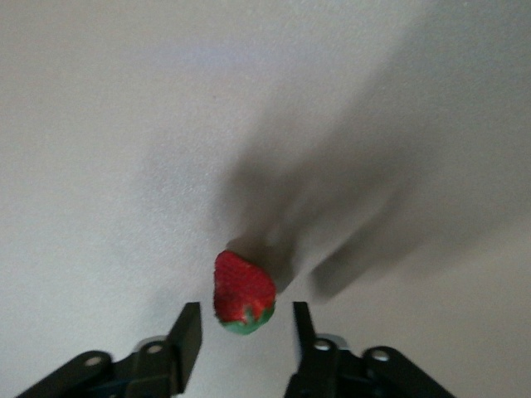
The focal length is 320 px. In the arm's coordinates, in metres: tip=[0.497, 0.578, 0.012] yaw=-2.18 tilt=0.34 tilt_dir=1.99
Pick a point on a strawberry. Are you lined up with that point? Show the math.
Strawberry: at (244, 288)
Going straight down, the gripper lands at: (246, 317)
Offset right in the picture: about 0.001 m
Offset up in the picture: about 0.024 m
Picture right, in the arm's axes = (cos(yaw), sin(yaw)) = (cos(-2.18), sin(-2.18)) = (-0.572, -0.820)
Picture up, in the arm's axes = (-sin(yaw), cos(yaw)) = (0.820, -0.572)
Move = offset right * picture right + offset up * picture up = 0.001 * (-0.572, -0.820) + 0.024 * (0.820, -0.572) = (0.019, -0.015) m
Target = tip + move = (0.497, 0.578) + (0.019, -0.015) = (0.516, 0.563) m
Length of the move = sqrt(0.019^2 + (-0.015)^2) = 0.024 m
Lined up (within 0.02 m)? 0.024 >= 0.02, so no
